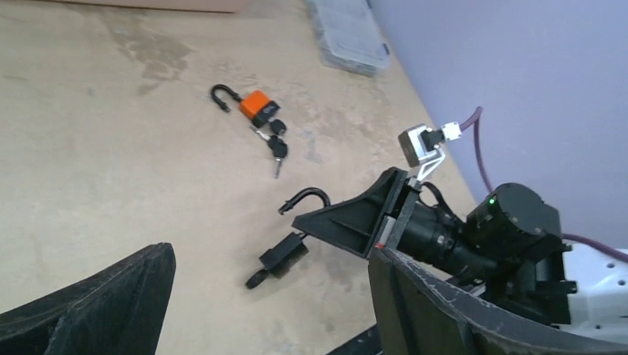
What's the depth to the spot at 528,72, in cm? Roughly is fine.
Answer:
Depth: 72 centimeters.
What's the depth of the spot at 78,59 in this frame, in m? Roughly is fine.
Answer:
That's 0.44 meters.
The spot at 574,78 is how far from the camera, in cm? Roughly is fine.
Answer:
That's 67 centimeters.
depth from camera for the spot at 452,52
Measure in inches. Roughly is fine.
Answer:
Its depth is about 32 inches.
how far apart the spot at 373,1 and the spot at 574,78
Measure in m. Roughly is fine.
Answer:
Somewhere around 0.47 meters.
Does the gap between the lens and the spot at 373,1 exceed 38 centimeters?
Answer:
Yes
